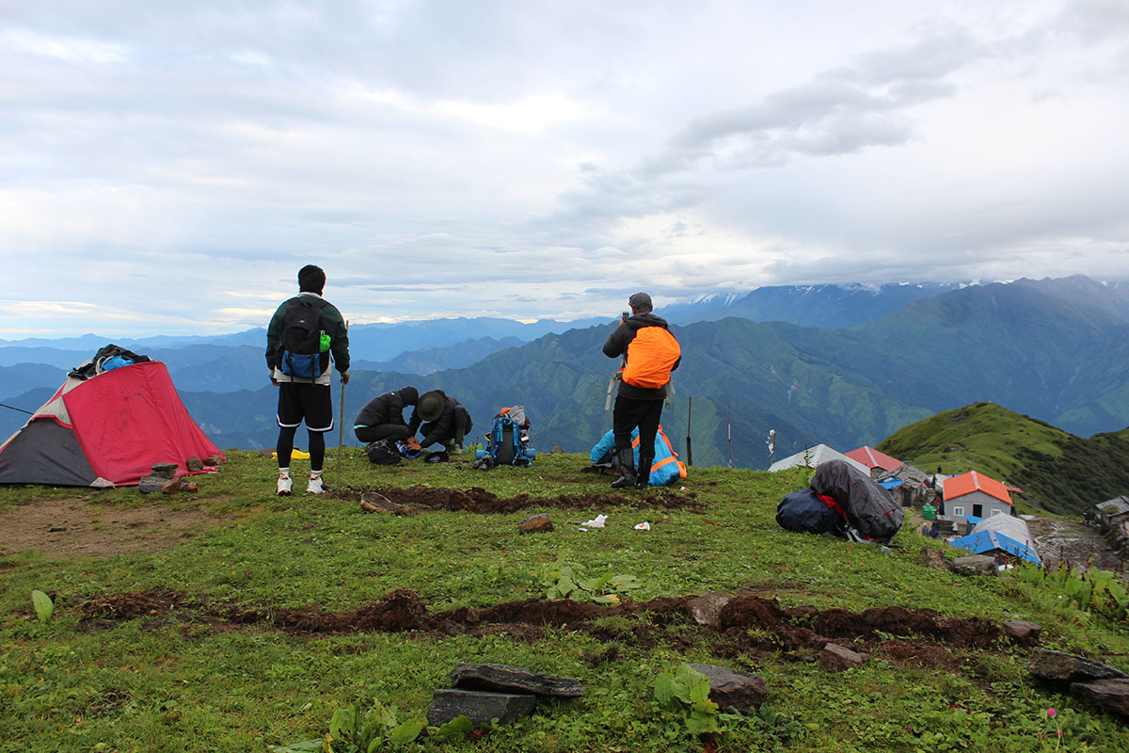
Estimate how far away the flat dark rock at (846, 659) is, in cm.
428.1
